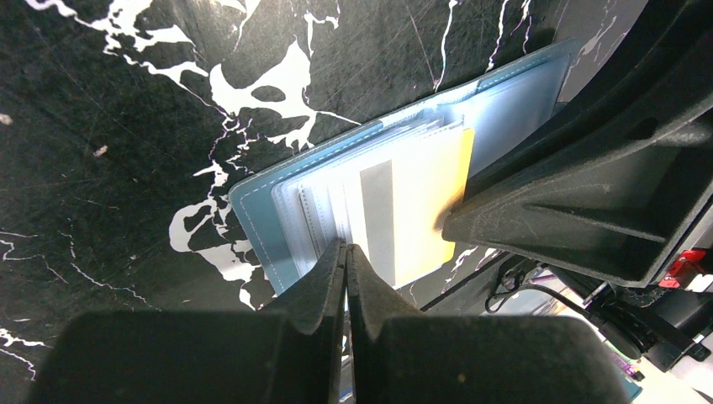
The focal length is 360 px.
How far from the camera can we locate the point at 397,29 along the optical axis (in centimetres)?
10.8

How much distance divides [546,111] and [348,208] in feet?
0.370

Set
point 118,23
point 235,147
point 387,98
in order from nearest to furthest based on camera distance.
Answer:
point 118,23 < point 235,147 < point 387,98

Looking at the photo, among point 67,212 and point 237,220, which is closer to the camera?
point 67,212

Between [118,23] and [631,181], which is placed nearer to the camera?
[118,23]

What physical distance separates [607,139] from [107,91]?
15.0 cm

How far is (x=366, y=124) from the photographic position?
0.127 metres

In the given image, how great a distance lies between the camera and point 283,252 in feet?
0.468

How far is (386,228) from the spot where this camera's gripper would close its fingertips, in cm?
2.2

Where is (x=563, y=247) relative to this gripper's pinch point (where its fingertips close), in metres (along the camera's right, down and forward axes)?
(0.094, 0.000, 0.005)

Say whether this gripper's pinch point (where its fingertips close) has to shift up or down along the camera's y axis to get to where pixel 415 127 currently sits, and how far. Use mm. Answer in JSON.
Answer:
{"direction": "up", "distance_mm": 47}

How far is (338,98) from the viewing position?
0.372 feet

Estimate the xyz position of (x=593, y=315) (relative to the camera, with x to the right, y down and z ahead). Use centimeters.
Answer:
(24.2, 10.9, 35.7)

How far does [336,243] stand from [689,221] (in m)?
0.124

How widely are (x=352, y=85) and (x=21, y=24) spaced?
7.7 centimetres

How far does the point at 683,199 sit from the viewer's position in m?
0.124

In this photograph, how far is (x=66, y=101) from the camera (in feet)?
0.245

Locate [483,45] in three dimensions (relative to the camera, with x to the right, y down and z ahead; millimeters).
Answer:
(50, -59, 134)

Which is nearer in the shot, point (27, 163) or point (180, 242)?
point (27, 163)

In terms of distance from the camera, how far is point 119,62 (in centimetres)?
7.5

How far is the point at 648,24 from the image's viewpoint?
0.134m

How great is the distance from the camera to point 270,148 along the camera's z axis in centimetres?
11.2

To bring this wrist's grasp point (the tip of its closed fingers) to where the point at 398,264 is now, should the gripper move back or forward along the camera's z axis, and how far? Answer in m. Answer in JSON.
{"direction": "forward", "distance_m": 0.033}

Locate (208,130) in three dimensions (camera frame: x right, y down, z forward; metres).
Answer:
(-0.038, -0.020, 0.096)

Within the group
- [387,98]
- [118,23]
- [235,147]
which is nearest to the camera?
[118,23]

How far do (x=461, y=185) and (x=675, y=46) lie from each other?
0.086m

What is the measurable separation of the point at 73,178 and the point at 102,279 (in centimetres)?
3.9
